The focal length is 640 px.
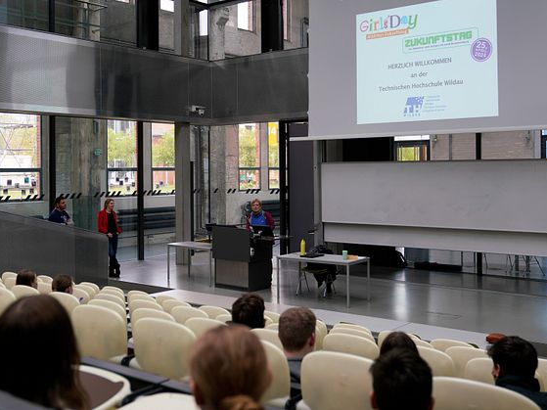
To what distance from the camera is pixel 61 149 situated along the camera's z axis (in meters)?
12.8

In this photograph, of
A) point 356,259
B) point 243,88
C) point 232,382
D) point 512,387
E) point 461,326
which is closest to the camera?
point 232,382

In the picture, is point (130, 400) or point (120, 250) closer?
point (130, 400)

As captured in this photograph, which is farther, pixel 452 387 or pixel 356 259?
pixel 356 259

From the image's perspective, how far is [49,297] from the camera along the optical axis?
182cm

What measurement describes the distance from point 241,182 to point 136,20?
4271 mm

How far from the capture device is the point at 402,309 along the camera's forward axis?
907 cm

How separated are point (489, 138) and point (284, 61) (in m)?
4.35

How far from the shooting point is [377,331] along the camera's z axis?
25.2ft

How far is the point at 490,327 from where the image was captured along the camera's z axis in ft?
26.1

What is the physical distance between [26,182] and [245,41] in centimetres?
560

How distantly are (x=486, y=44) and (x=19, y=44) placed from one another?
747cm

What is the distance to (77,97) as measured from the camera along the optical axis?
1153 centimetres

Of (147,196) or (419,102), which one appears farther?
(147,196)

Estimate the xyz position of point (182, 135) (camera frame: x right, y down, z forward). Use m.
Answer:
(-1.96, -1.50, 13.73)

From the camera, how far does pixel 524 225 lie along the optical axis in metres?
9.64

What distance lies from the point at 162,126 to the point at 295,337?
11481 millimetres

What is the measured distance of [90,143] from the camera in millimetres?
13223

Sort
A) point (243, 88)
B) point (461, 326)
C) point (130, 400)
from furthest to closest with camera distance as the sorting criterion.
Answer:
point (243, 88)
point (461, 326)
point (130, 400)

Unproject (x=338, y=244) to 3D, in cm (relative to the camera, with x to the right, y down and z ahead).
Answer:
(128, 78, 1277)

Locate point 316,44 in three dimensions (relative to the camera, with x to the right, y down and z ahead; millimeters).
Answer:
(768, -2870, 11483)

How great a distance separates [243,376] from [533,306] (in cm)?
861

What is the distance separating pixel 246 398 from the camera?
1389 mm
